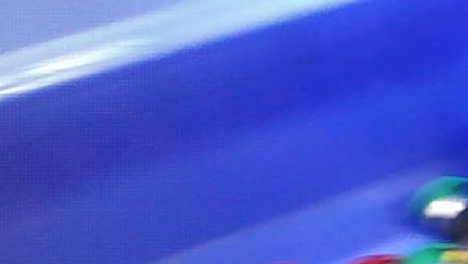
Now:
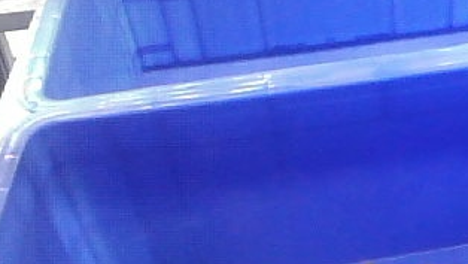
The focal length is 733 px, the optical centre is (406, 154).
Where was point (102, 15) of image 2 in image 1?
out of view
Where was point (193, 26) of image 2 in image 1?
out of view
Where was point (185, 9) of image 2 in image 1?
out of view
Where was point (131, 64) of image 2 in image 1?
out of view
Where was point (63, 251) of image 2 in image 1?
out of view
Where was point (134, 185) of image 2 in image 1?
out of view
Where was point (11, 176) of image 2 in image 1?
out of view
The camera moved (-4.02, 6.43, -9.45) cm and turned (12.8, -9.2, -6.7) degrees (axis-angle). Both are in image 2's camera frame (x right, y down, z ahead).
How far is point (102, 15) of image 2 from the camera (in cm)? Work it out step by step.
Same point in image 1: out of view, so can't triangulate
Depth by eye ≈ 60.8 cm
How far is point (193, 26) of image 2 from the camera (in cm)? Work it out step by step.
Same point in image 1: out of view, so can't triangulate
Depth by eye ≈ 70.5 cm
